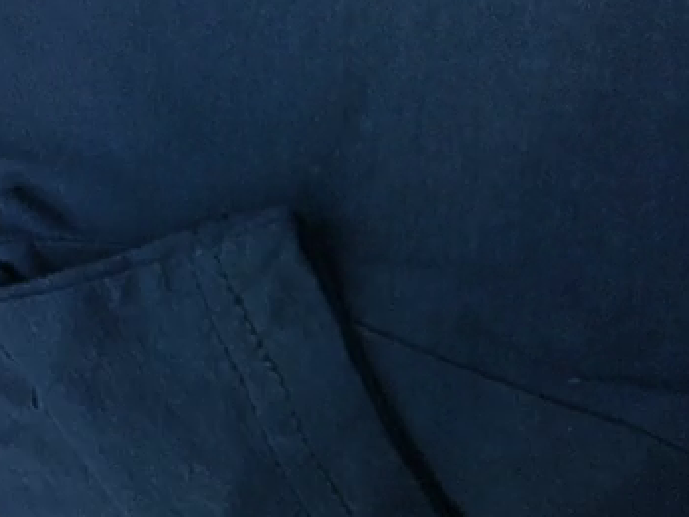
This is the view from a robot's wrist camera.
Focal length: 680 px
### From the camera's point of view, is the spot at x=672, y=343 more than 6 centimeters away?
yes

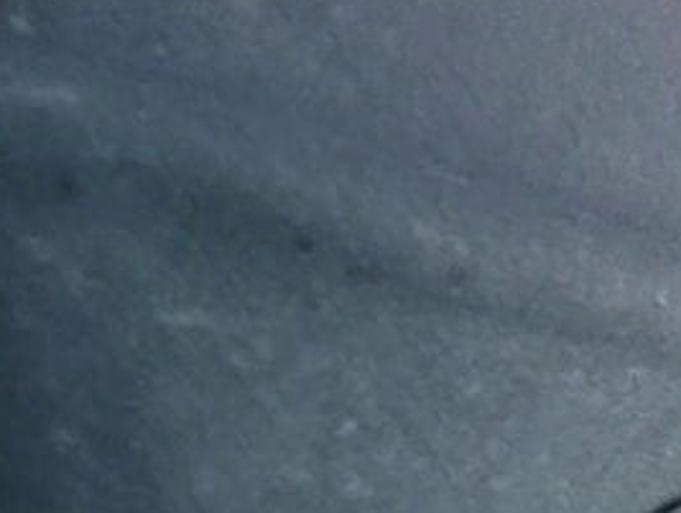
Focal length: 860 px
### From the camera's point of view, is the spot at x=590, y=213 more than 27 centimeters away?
no

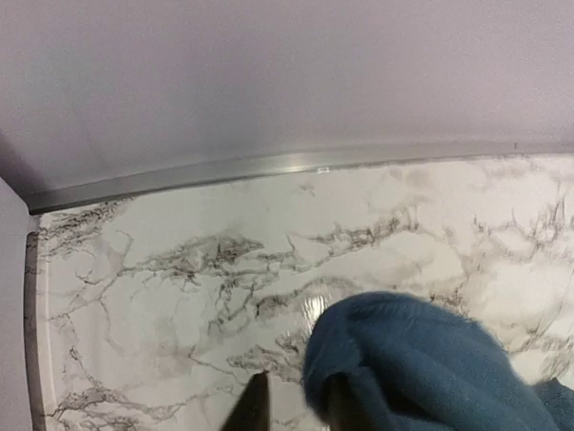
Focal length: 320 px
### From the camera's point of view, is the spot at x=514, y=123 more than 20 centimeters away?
yes

